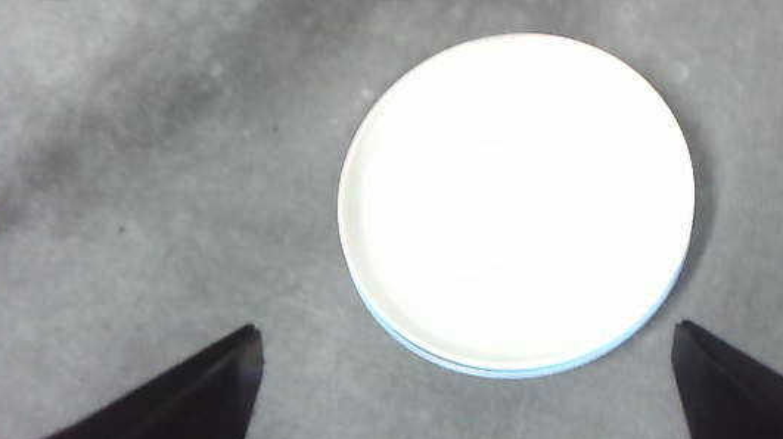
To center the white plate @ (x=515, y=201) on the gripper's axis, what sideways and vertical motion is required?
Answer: Move the gripper 29 mm to the right and 85 mm down.
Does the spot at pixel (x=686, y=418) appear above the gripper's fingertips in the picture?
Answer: No.
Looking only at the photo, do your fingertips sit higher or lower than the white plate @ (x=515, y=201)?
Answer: The fingertips are lower in the photo.
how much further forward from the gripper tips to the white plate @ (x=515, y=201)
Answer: It's 272 mm.
